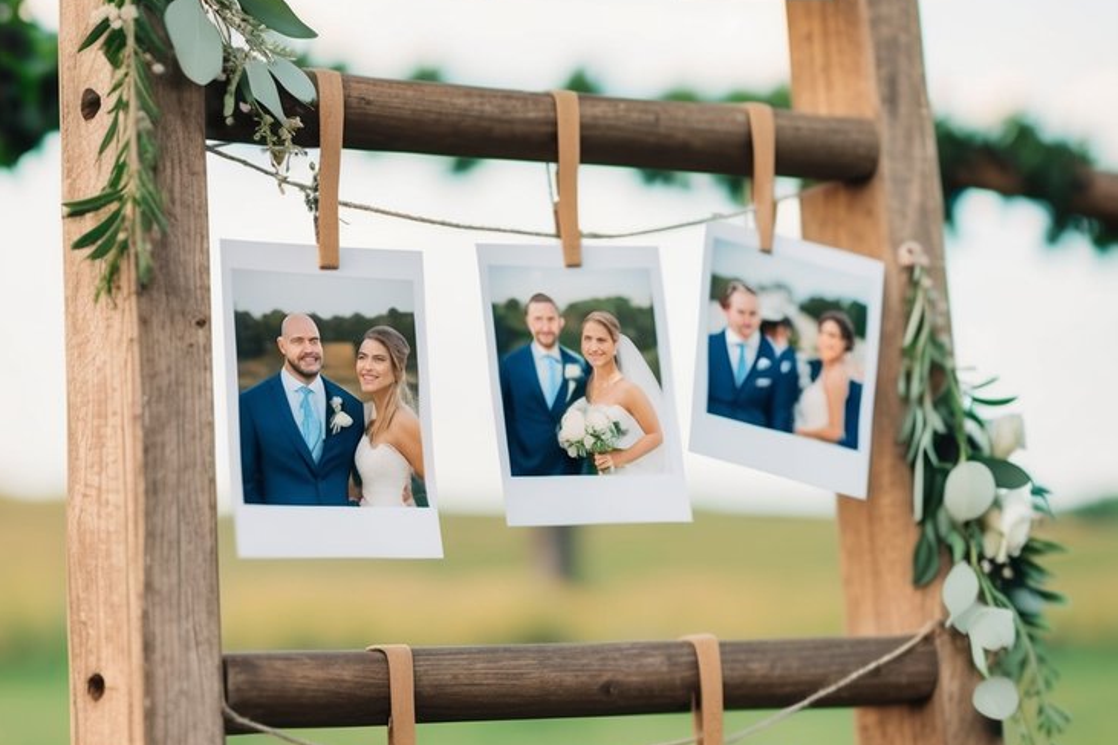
the horizontal wooden crossbar at (571, 683) depth value ... 1.13 m
point (198, 124) observed depth ... 1.11 m
depth of point (112, 476) ... 1.07 m
depth of point (156, 251) ... 1.08 m
estimated depth of point (1008, 635) ... 1.21 m
3D distance between point (1008, 635) and the horizontal wooden crossbar at (571, 683) ... 0.22 m
true distance point (156, 251) to point (112, 476) ... 0.10 m
